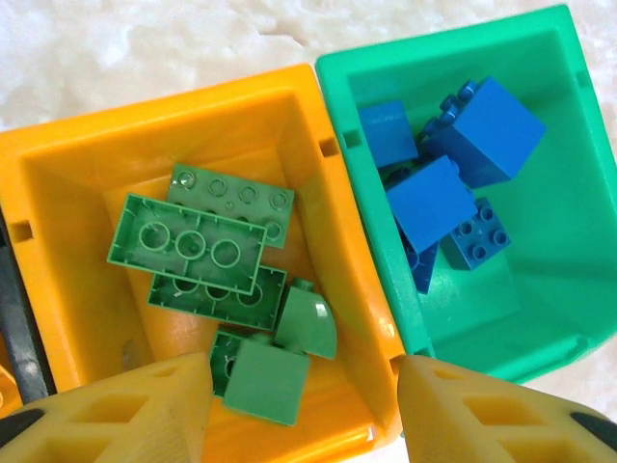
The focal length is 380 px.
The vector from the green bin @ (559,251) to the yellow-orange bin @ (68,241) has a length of twenty-three centimetres.
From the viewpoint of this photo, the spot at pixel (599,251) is eighteen centimetres away.
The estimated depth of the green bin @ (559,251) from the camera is twenty centimetres.
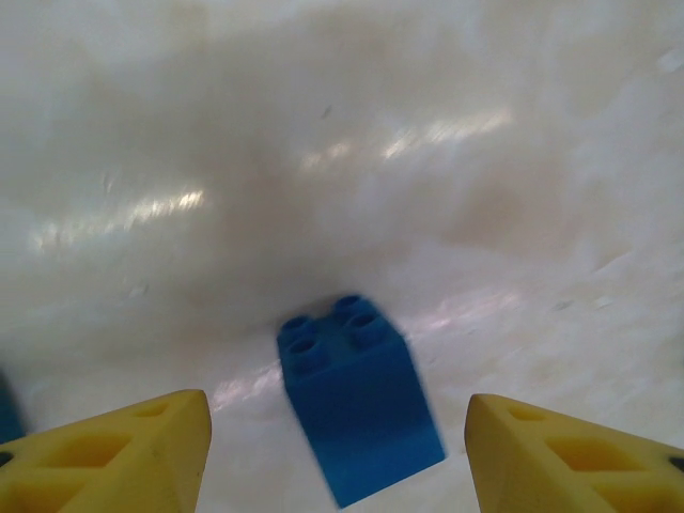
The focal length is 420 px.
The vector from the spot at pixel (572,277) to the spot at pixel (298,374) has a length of ten centimetres.
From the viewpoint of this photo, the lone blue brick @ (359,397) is ten centimetres away.
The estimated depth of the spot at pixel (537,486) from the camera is six centimetres.
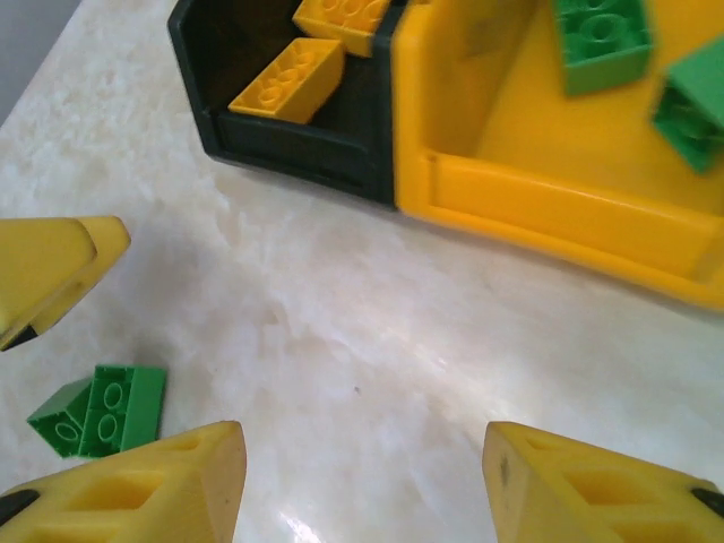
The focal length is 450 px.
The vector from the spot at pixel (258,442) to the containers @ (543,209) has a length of seventeen centimetres.
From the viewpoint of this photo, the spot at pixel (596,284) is seventeen centimetres away.
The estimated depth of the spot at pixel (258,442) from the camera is twenty-two centimetres.
